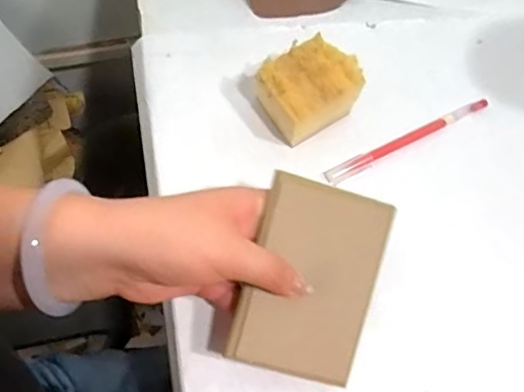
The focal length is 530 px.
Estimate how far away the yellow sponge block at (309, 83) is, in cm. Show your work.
Edge pixels: (265, 113), (355, 57)
True size: about 8.3 cm
Size in pixels = sqrt((355 - 265)^2 + (113 - 57)^2) = 106 px
Distance from the camera = focal length * true size / size in pixels = 530 * 8.3 / 106 = 41.5 cm
